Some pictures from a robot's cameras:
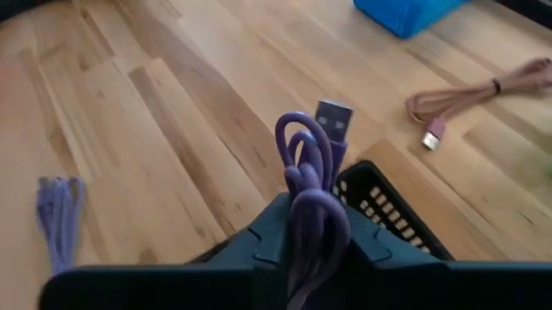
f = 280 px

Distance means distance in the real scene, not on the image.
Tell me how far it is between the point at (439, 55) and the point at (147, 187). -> Roughly 33.6 cm
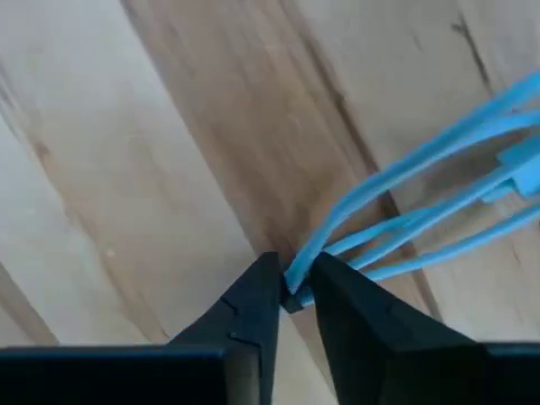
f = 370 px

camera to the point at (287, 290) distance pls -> Roughly 10.4 cm
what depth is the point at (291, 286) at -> Roughly 10.4 cm
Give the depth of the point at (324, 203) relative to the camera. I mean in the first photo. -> Roughly 8.0 cm
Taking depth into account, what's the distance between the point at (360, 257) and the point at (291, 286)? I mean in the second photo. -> Roughly 2.3 cm
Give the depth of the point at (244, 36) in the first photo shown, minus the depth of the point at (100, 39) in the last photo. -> 25.2 cm
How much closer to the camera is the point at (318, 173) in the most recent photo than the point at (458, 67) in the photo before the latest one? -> 19.4 cm
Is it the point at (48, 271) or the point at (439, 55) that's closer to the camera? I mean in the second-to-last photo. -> The point at (48, 271)
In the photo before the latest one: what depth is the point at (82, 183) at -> Roughly 27.0 cm
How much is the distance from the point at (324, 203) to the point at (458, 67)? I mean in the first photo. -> Roughly 30.2 cm
